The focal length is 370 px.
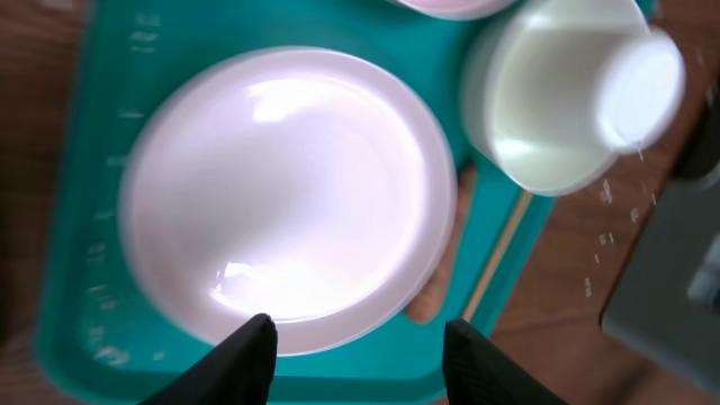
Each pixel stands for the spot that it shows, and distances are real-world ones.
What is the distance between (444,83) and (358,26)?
67 millimetres

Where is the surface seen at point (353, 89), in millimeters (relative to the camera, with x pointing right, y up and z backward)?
(-4, 65, -208)

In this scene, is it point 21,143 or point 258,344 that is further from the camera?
point 21,143

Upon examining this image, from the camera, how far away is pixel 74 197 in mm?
179

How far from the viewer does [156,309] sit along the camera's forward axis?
0.716 feet

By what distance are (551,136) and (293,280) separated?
181 millimetres

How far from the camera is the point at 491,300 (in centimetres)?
30.4

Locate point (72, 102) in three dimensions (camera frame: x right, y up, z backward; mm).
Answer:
(-138, 48, -173)

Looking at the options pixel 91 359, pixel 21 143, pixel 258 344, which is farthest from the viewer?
pixel 91 359

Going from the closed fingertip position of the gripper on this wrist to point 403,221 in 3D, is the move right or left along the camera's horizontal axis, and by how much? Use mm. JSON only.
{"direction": "right", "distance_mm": 30}

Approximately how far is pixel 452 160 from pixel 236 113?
144mm

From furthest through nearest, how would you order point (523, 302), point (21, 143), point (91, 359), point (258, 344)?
point (523, 302) > point (91, 359) > point (21, 143) > point (258, 344)

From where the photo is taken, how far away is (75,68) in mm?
169

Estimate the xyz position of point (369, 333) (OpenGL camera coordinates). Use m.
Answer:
(0.006, -0.100, -0.280)

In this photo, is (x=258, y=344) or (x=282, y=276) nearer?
(x=258, y=344)

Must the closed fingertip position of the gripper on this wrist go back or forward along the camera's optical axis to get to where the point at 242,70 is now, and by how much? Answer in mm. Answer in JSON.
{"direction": "forward", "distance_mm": 86}

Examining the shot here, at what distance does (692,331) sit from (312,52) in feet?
1.29

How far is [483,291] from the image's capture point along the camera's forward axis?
0.30 metres

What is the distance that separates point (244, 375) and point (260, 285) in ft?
0.55

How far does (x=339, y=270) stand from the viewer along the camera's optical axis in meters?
0.25

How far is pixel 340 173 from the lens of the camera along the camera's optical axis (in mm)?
228

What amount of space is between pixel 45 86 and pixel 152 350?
158 mm

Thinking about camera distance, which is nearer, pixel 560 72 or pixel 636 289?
pixel 560 72

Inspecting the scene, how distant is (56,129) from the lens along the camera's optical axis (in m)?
0.17

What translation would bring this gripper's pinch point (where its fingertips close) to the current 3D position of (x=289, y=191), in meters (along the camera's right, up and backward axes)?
(-0.042, 0.041, -0.125)

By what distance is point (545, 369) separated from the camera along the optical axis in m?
0.38

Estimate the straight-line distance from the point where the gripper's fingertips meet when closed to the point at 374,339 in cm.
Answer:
20.2
